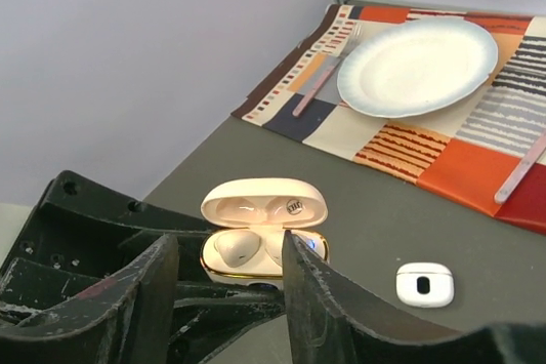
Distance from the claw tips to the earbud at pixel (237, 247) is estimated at 13 mm.
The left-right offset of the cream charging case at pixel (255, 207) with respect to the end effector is 10 mm to the right.
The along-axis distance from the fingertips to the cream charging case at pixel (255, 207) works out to 22 mm.
